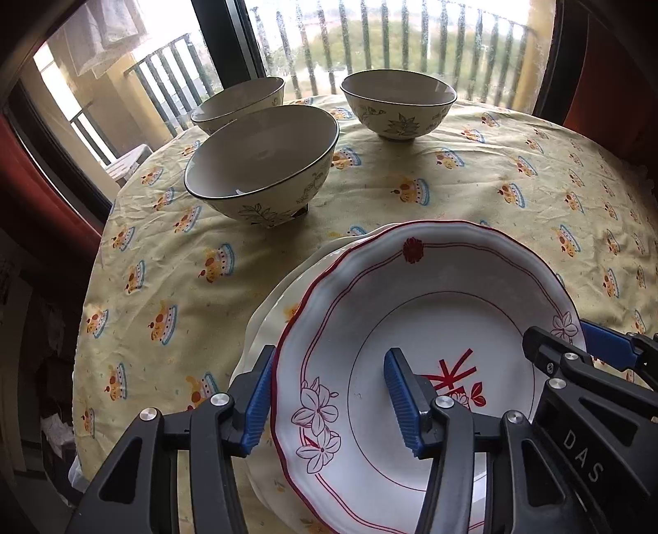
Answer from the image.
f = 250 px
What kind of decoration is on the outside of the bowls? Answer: floral or leafy designs
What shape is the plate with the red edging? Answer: It is round with a gently scalloped rim.
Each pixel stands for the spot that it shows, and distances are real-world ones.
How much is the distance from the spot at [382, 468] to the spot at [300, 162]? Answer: about 23.1 cm
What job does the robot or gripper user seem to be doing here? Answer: handling or stacking dishes
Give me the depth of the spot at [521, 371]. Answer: about 11.5 cm
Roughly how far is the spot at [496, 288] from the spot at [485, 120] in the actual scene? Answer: about 32.1 cm
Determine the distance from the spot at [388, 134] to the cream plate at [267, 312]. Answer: about 21.5 cm
